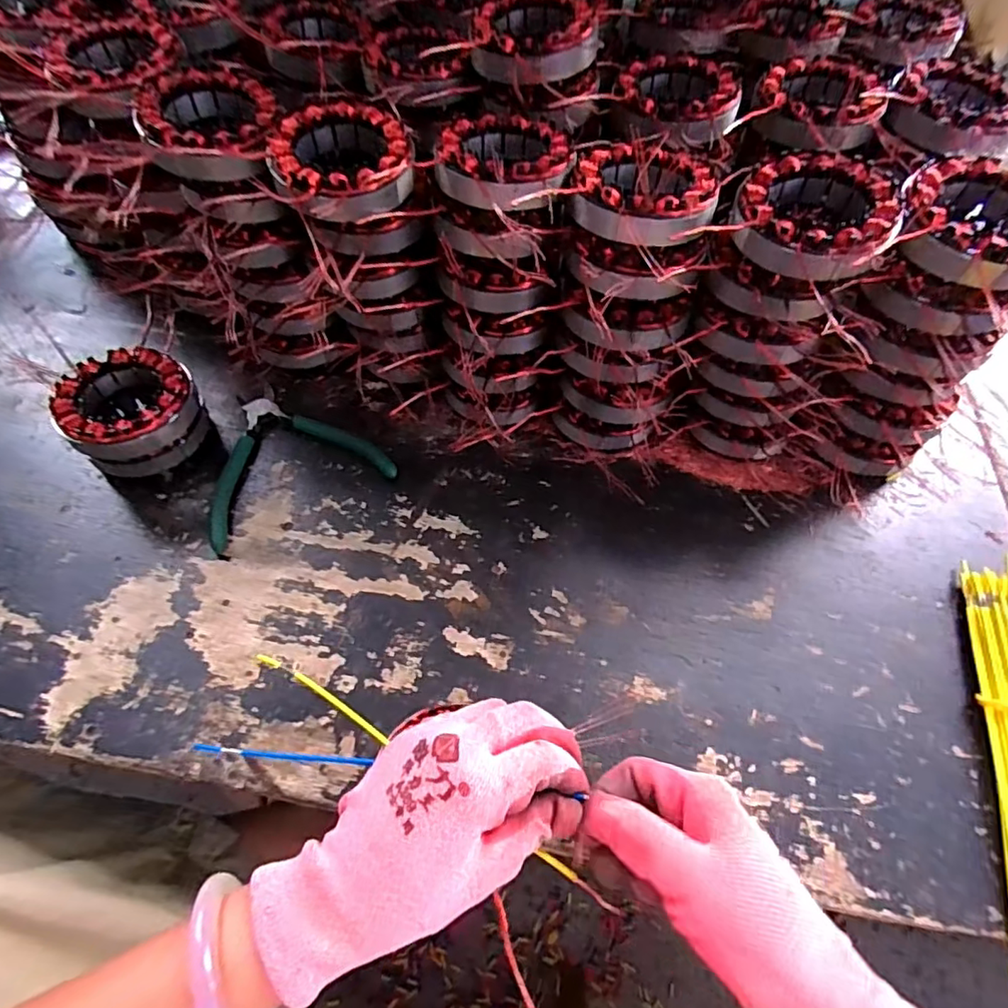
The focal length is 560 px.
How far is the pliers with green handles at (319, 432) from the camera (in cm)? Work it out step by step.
Edge pixels: (210, 547), (393, 462)
True span ≈ 15.7 cm
Apparent span = √((393 − 210)² + (547 − 462)²) = 202 px
Distance = focal length × true span ÷ apparent span = 560 × 15.7 ÷ 202 = 43.5 cm
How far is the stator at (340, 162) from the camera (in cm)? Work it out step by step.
Edge pixels: (267, 161), (414, 161)
True span ≈ 9.2 cm
Apparent span = 414 − 267 = 147 px
Distance = focal length × true span ÷ apparent span = 560 × 9.2 ÷ 147 = 35.0 cm
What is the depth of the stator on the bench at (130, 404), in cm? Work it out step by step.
Edge pixels: (50, 411), (208, 413)
True span ≈ 11.6 cm
Apparent span = √((208 − 50)² + (413 − 411)²) = 158 px
Distance = focal length × true span ÷ apparent span = 560 × 11.6 ÷ 158 = 41.1 cm
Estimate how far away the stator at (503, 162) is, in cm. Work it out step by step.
Edge pixels: (433, 162), (571, 162)
True span ≈ 8.8 cm
Apparent span = 571 − 433 = 138 px
Distance = focal length × true span ÷ apparent span = 560 × 8.8 ÷ 138 = 35.7 cm
